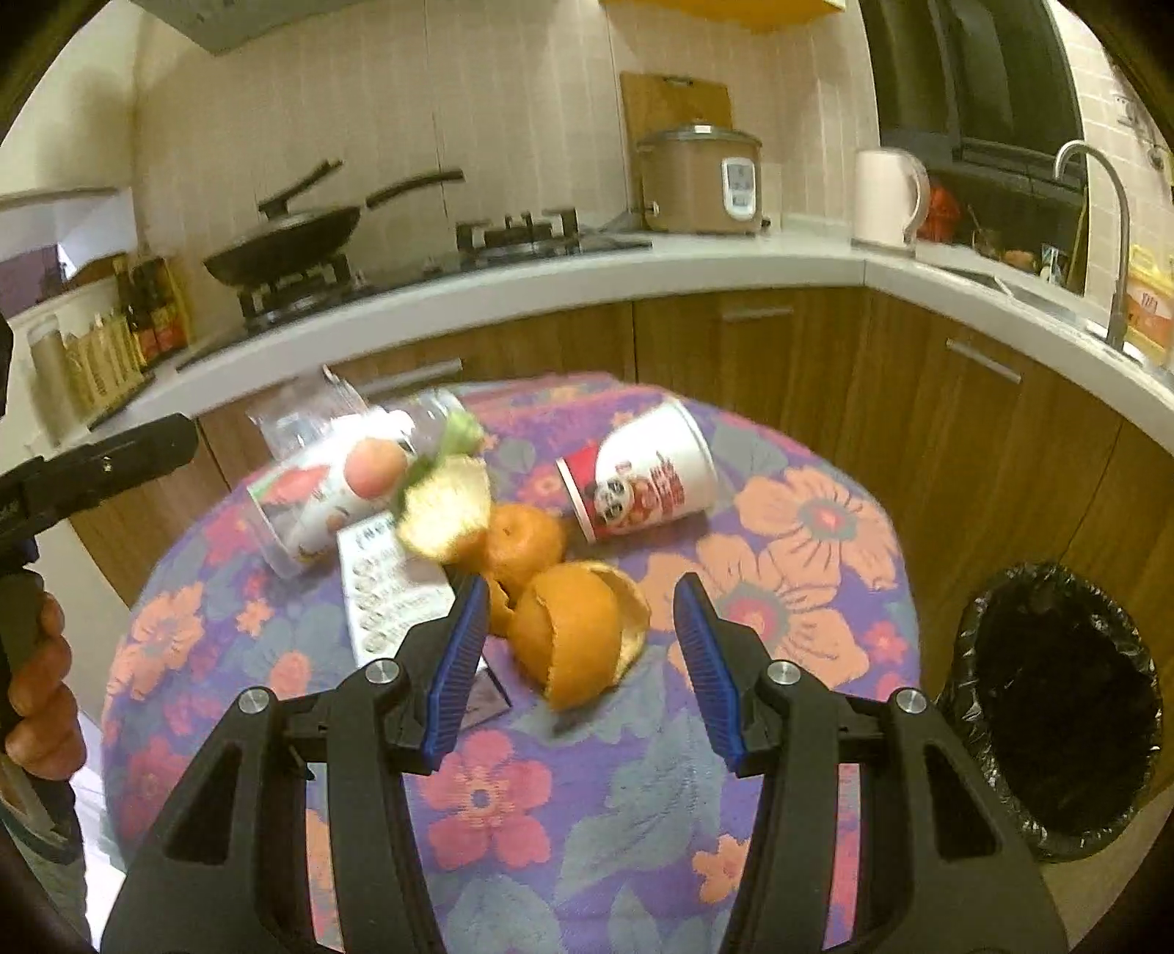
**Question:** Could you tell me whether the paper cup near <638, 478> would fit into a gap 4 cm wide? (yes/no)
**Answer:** no

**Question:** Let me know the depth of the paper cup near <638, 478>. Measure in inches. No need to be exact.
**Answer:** 9 in

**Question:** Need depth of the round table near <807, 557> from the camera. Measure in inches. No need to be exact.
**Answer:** 9 in

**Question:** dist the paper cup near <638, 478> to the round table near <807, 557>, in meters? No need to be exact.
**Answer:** 0.11 m

